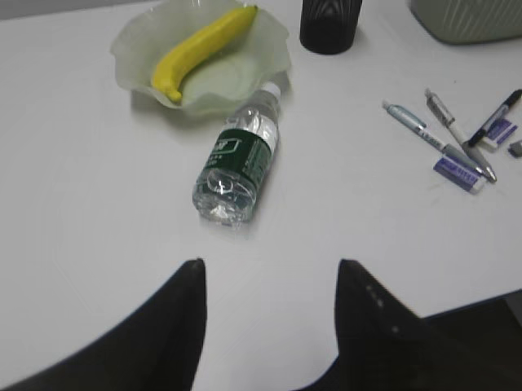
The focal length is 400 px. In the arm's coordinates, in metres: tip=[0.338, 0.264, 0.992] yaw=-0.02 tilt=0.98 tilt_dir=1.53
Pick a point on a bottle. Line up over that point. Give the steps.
Bottle: pixel (229, 181)
Where the gripper would land: below the picture
Offset right in the picture ≈ -0.026 m
Offset up in the picture ≈ 0.167 m
Picture right, in the arm's axes = (cos(yaw), sin(yaw)) = (cos(-0.02), sin(-0.02)) = (1.000, -0.020)
Picture up, in the arm's axes = (-sin(yaw), cos(yaw)) = (0.020, 1.000)
Move = offset right × picture right + offset up × picture up = -0.026 × (1.000, -0.020) + 0.167 × (0.020, 1.000) = (-0.023, 0.168) m
Target = tip + move = (0.338, 0.264) + (-0.023, 0.168) = (0.315, 0.432) m
Distance to move = √((-0.023)² + 0.168²) = 0.170 m
Lined up already (within 0.02 m)? 0.170 ≥ 0.02, so no
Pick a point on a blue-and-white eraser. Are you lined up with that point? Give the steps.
Blue-and-white eraser: pixel (453, 170)
Where the gripper would land: below the picture
Offset right in the picture ≈ 0.206 m
Offset up in the picture ≈ 0.213 m
Picture right, in the arm's axes = (cos(yaw), sin(yaw)) = (cos(-0.02), sin(-0.02)) = (1.000, -0.020)
Picture up, in the arm's axes = (-sin(yaw), cos(yaw)) = (0.020, 1.000)
Move = offset right × picture right + offset up × picture up = 0.206 × (1.000, -0.020) + 0.213 × (0.020, 1.000) = (0.210, 0.209) m
Target = tip + move = (0.338, 0.264) + (0.210, 0.209) = (0.548, 0.473) m
Distance to move = √(0.210² + 0.209²) = 0.296 m
Lined up (within 0.02 m)? 0.296 ≥ 0.02, so no
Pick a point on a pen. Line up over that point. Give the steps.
Pen: pixel (434, 102)
Where the gripper would land: below the picture
Offset right in the picture ≈ 0.213 m
Offset up in the picture ≈ 0.320 m
Picture right, in the arm's axes = (cos(yaw), sin(yaw)) = (cos(-0.02), sin(-0.02)) = (1.000, -0.020)
Picture up, in the arm's axes = (-sin(yaw), cos(yaw)) = (0.020, 1.000)
Move = offset right × picture right + offset up × picture up = 0.213 × (1.000, -0.020) + 0.320 × (0.020, 1.000) = (0.219, 0.316) m
Target = tip + move = (0.338, 0.264) + (0.219, 0.316) = (0.557, 0.580) m
Distance to move = √(0.219² + 0.316²) = 0.384 m
Lined up already (within 0.02 m)? 0.384 ≥ 0.02, so no
